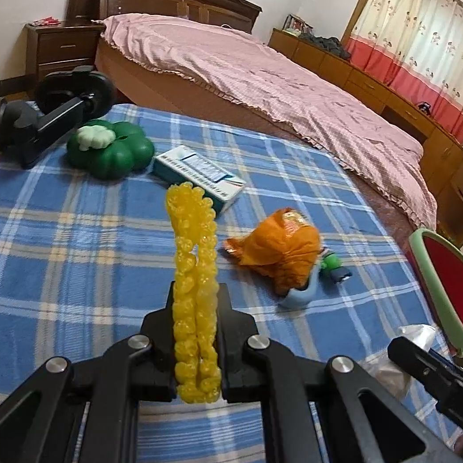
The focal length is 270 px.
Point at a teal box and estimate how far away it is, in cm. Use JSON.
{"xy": [201, 176], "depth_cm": 27.0}
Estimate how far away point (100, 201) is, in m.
0.23
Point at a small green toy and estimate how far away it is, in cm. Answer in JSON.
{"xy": [334, 266], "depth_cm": 23.8}
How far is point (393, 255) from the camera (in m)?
0.31
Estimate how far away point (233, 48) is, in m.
1.68
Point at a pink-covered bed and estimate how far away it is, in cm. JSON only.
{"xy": [250, 74], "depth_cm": 104.9}
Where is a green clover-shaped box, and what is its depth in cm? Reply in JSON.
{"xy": [109, 149], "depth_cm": 24.6}
